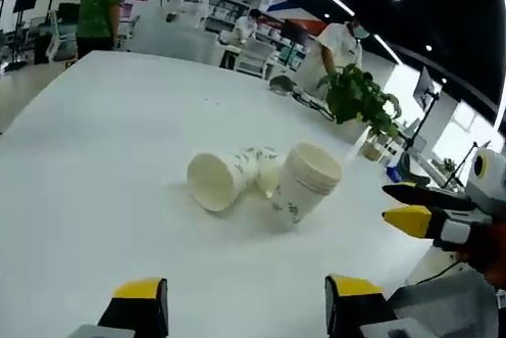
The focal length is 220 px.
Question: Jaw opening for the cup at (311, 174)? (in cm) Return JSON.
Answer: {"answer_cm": 6.5}

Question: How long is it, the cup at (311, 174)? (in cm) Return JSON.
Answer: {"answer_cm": 10.6}

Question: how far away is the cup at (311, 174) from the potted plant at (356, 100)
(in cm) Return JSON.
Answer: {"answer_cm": 64.3}

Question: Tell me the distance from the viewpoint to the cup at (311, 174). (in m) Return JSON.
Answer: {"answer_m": 0.240}

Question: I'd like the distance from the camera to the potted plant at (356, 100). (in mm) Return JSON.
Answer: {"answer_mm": 701}

